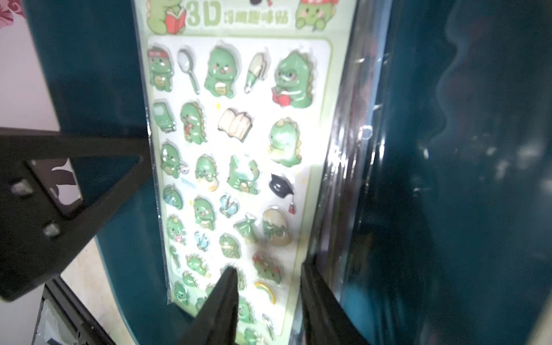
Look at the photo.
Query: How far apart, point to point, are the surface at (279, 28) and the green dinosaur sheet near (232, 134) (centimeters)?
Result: 4.9
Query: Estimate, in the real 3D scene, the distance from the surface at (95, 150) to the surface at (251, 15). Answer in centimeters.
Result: 10.3
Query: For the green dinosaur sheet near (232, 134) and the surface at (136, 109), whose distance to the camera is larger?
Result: surface at (136, 109)
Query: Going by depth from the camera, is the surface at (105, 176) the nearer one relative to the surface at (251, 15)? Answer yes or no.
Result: no
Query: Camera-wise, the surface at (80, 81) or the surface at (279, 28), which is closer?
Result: surface at (279, 28)
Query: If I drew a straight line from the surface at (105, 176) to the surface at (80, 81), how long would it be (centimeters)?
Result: 5.0
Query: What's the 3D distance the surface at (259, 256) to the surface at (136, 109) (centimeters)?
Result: 11.7
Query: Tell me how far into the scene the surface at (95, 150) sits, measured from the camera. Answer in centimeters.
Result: 10.4
